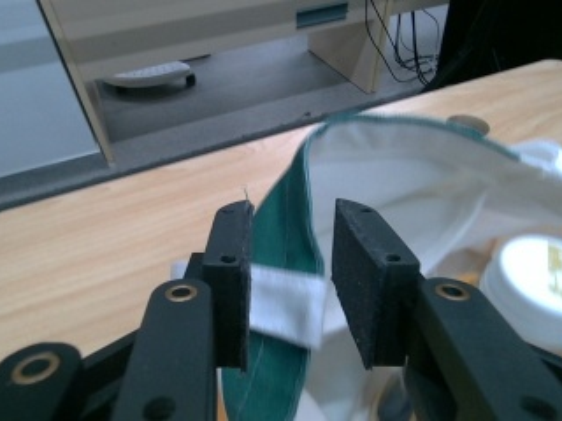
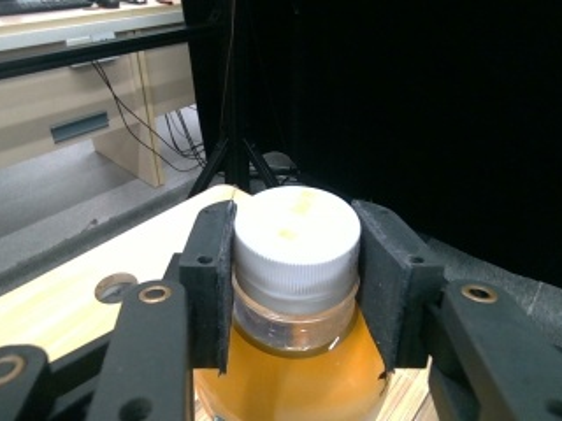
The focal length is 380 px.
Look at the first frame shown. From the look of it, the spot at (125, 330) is 11.1 inches from the camera.
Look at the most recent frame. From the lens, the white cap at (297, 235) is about 3.4 inches away.
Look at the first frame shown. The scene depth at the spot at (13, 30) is 40.0 inches.
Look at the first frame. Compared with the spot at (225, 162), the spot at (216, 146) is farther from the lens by 41.3 inches.
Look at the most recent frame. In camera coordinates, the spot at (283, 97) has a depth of 58.9 inches.
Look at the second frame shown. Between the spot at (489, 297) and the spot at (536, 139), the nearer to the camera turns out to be the spot at (489, 297).
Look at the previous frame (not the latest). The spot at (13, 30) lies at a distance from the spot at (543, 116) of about 49.8 inches.
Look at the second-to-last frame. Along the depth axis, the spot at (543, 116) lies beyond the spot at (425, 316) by 16.7 inches.
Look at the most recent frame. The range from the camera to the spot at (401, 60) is 44.9 inches.
